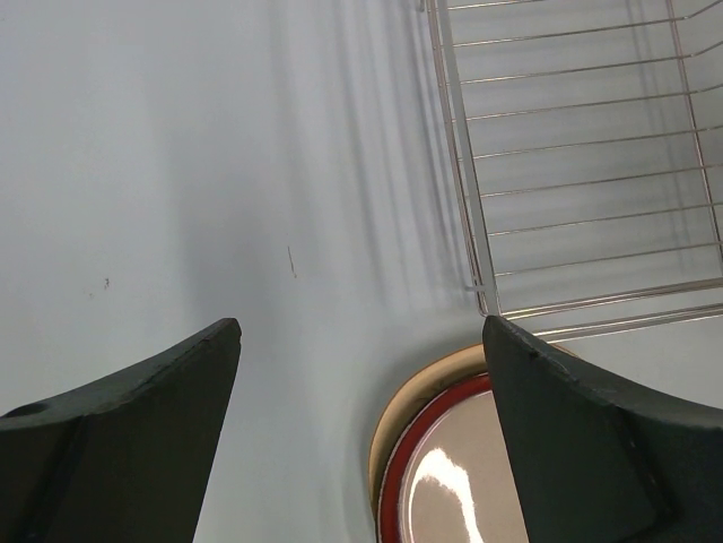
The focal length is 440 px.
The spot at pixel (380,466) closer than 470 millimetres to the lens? Yes.
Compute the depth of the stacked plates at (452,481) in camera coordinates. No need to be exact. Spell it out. Three hundred thirteen millimetres.
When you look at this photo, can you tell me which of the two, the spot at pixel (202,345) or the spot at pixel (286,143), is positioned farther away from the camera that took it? The spot at pixel (286,143).
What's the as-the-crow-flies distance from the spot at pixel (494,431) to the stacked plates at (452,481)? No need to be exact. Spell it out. Forty-six millimetres.
